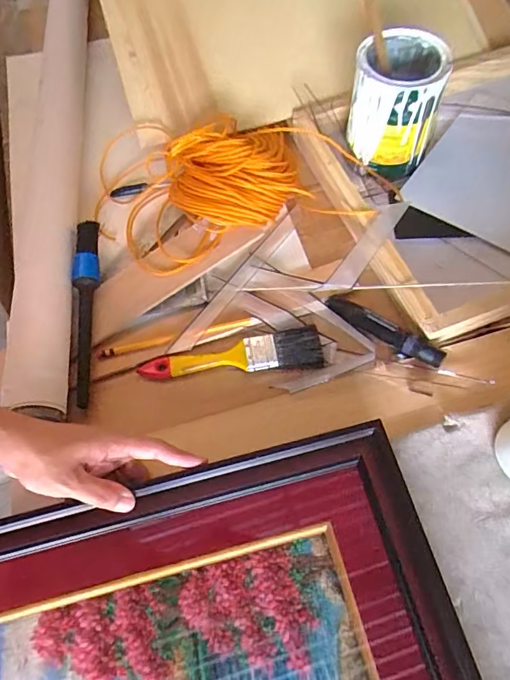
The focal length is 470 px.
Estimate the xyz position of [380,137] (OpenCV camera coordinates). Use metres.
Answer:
(0.151, -0.242, 0.566)

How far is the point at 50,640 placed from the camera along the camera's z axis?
39.0 centimetres

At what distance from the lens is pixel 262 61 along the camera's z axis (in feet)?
3.450

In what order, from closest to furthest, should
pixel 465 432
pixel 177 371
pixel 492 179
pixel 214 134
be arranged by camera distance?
pixel 465 432, pixel 177 371, pixel 214 134, pixel 492 179

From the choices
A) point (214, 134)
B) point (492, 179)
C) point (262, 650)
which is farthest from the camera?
point (492, 179)

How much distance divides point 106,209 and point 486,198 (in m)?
0.553

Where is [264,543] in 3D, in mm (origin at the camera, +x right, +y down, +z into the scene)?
(8, 178, 411)

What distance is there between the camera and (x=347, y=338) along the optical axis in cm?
51.2

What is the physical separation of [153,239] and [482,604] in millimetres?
495

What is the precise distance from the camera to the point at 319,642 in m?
0.379

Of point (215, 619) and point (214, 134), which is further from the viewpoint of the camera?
point (214, 134)

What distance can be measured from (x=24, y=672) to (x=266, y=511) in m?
0.239

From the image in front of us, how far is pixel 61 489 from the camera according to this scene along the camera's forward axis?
1.271 ft

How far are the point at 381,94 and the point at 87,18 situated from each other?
52.1cm

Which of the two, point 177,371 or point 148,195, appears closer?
point 177,371

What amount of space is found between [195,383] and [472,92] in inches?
23.19

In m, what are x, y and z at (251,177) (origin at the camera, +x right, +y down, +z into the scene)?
(-0.004, -0.192, 0.559)

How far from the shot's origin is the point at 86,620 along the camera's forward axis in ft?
1.294

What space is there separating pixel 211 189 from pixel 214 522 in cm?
37.1

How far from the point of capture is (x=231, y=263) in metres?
0.558

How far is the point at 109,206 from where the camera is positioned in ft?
2.019

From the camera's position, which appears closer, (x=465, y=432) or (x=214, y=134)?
(x=465, y=432)

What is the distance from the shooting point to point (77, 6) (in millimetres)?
779
